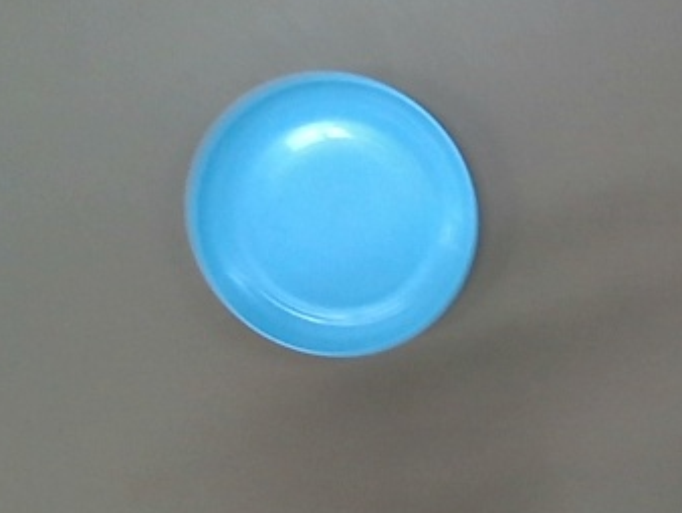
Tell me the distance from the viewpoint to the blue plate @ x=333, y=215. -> 22.3 inches
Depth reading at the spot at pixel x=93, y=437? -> 24.9 inches
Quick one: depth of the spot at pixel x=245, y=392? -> 24.0 inches
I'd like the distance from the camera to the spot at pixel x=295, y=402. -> 23.9 inches
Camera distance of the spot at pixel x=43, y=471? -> 25.3 inches
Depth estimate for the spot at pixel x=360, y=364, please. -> 23.5 inches
